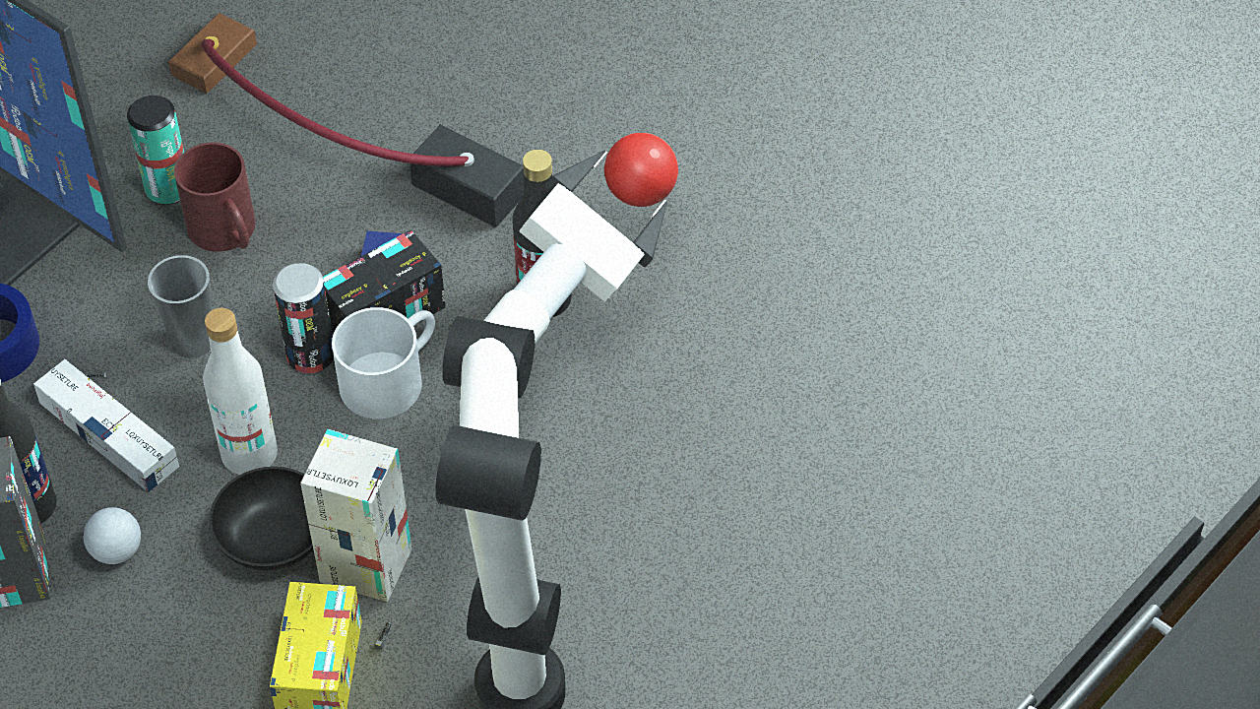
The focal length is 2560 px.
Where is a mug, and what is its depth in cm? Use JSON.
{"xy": [215, 197], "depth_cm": 281.1}
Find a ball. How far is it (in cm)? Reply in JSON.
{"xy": [111, 536], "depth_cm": 259.7}
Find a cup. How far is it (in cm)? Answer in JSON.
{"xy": [183, 302], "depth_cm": 270.3}
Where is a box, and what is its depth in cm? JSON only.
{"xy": [316, 647], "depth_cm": 249.8}
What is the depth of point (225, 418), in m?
2.623
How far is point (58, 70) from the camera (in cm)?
250.4
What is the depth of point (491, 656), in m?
2.470
